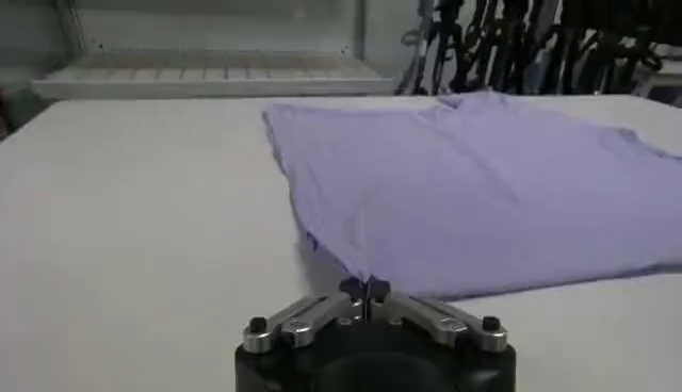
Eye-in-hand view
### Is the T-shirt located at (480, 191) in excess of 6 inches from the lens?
Yes.

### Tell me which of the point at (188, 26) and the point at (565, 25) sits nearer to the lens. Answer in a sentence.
Comparing the point at (188, 26) and the point at (565, 25), the smaller distance from the camera belongs to the point at (188, 26).

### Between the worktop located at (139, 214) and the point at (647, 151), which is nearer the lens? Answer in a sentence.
Out of the point at (647, 151) and the worktop located at (139, 214), closest to the camera is the worktop located at (139, 214).

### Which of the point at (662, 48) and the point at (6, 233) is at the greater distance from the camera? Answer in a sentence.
Given the point at (662, 48) and the point at (6, 233), the farther one from the lens is the point at (662, 48).

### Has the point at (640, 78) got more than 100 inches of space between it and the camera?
No.

